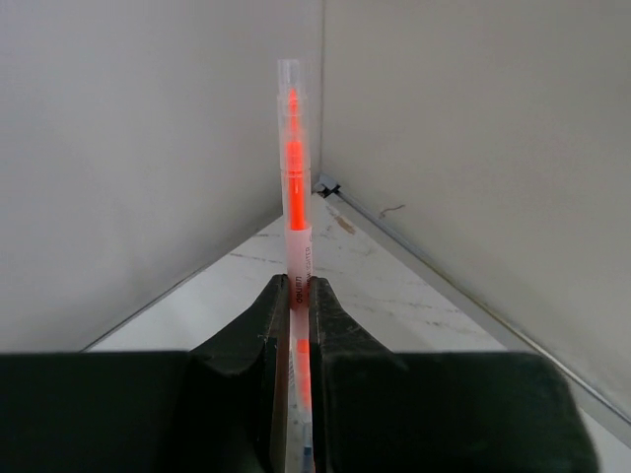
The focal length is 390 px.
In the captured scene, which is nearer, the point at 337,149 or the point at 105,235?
the point at 105,235

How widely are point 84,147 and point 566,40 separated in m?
0.32

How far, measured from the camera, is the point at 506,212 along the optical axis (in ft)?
1.07

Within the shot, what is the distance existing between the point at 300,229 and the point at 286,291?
2.1 cm

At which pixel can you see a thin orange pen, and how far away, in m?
(294, 177), 0.125 m

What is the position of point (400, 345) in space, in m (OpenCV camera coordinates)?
(0.078, 0.098, 0.365)

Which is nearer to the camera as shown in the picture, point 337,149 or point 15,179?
point 15,179

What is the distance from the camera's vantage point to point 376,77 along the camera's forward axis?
1.144 ft

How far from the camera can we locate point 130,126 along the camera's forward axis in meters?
0.29

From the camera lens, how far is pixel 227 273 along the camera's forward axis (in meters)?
0.40

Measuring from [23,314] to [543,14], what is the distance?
43.5cm

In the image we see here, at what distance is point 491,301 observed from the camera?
1.308 ft

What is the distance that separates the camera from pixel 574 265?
0.995 ft

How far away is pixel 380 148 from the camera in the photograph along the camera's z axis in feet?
1.31

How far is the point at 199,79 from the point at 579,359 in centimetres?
41.4

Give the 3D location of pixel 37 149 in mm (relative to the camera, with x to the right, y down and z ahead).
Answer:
(-183, -60, 249)

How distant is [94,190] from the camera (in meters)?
0.29

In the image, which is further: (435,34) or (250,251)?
(250,251)
